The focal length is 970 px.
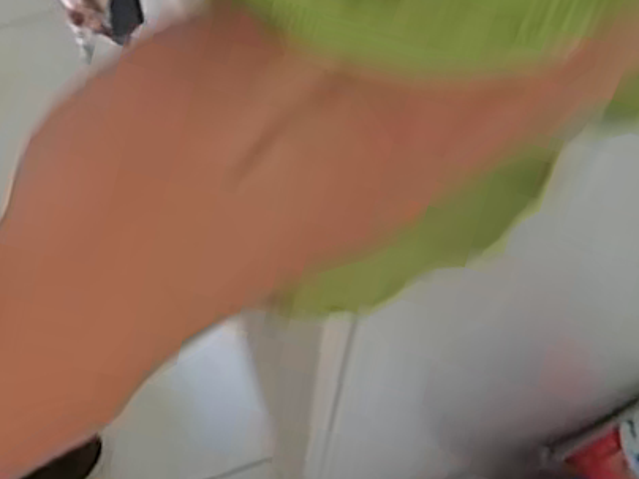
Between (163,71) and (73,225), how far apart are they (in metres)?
0.041

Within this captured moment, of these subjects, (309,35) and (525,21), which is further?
(525,21)

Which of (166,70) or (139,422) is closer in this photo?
(166,70)

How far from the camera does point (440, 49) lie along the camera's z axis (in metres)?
0.150

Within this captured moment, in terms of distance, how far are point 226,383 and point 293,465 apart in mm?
134

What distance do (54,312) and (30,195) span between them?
0.026 metres

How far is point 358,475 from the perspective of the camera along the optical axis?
3.990 feet

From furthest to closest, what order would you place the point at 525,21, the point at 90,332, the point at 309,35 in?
the point at 90,332 → the point at 525,21 → the point at 309,35

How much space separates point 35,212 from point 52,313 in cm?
2.2

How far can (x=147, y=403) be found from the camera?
1223 mm

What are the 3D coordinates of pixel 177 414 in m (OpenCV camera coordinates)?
(-0.182, 0.225, 1.222)

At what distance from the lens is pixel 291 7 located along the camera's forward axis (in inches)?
5.06

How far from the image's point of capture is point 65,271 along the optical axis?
20.3cm

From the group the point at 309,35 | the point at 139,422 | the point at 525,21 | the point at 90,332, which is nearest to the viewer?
the point at 309,35

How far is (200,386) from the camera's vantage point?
1221 millimetres

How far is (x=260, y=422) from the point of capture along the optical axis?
1.216 m

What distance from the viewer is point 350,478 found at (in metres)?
1.216

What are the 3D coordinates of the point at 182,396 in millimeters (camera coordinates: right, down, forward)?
(-175, 201, 1223)

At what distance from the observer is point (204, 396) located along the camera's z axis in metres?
1.221

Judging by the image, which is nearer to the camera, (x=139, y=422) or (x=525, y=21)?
(x=525, y=21)

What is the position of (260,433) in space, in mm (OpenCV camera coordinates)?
(-75, 247, 1215)

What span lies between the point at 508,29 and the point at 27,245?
10.8 cm

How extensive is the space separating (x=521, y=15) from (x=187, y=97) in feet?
0.201
